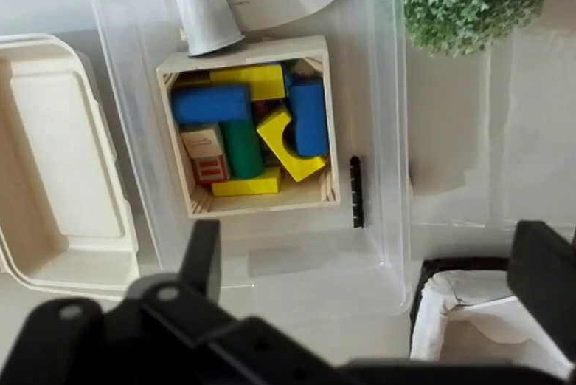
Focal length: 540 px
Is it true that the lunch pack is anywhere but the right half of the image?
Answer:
yes
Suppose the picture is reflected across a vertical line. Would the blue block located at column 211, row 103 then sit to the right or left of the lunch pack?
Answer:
left
